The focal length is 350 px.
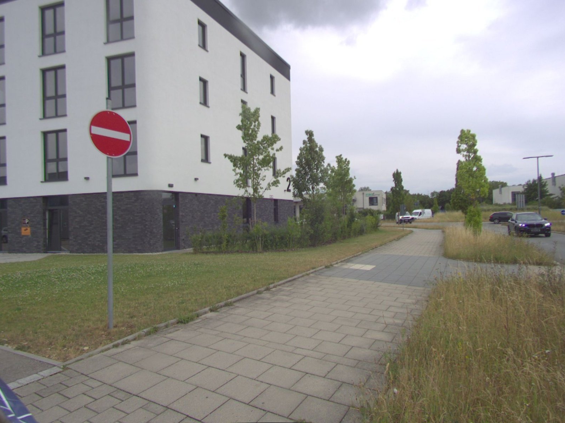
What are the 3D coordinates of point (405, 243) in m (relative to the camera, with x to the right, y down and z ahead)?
(6.86, 1.71, 19.72)

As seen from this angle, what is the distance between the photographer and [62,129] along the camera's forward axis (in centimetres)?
1752

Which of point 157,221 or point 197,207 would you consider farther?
point 197,207

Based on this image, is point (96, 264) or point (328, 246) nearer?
point (96, 264)

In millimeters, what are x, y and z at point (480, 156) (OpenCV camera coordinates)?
(10371, -2803, 18697)

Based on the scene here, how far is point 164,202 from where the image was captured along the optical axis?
56.3 feet

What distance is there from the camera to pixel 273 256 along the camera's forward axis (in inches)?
492

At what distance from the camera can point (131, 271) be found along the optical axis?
31.4 feet

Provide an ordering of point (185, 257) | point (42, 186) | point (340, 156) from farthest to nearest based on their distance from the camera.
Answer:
point (340, 156) > point (42, 186) > point (185, 257)

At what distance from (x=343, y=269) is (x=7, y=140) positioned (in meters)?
19.3

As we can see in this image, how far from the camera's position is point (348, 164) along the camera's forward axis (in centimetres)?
2828

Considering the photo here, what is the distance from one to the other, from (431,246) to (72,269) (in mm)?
15075

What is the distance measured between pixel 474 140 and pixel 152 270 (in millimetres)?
17399

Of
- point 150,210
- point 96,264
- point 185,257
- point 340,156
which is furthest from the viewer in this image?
point 340,156

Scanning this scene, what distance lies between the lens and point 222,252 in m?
14.2

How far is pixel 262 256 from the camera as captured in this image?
41.3ft

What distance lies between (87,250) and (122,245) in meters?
2.14

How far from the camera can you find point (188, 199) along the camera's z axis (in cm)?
1839

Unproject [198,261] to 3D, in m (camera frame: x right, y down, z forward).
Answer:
(-2.86, 1.64, 11.94)

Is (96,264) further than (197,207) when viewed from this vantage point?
No

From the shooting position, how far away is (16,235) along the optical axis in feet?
59.9

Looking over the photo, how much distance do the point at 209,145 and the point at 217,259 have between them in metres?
9.95

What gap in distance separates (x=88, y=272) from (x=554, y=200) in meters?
93.0
